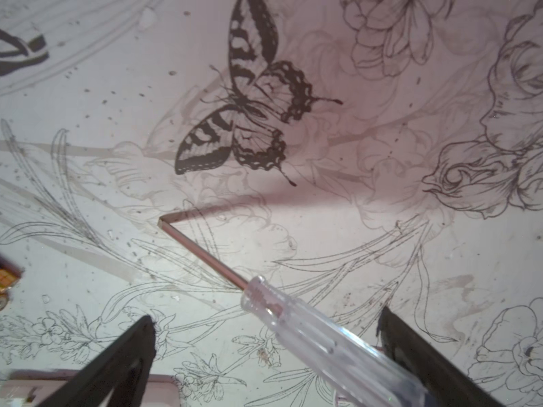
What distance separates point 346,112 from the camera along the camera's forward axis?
117 mm

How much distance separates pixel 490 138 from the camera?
122mm

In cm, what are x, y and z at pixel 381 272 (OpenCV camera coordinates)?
(6.9, 4.1, 14.7)

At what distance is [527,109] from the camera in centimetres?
11.7

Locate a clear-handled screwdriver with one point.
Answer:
(317, 335)

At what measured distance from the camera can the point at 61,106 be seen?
0.373 feet

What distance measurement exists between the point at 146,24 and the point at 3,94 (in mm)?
82

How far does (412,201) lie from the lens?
0.132m

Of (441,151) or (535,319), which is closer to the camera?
(441,151)

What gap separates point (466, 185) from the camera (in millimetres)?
130

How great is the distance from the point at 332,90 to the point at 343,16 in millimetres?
29

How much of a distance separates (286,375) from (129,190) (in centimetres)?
16.3

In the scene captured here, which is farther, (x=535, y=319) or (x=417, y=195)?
(x=535, y=319)

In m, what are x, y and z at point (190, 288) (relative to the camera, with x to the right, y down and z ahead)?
(-0.053, 0.051, 0.149)

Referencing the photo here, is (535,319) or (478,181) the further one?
(535,319)

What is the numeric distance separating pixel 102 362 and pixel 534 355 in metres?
0.263

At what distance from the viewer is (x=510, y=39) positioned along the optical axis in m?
0.108

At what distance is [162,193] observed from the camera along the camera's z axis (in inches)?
5.08
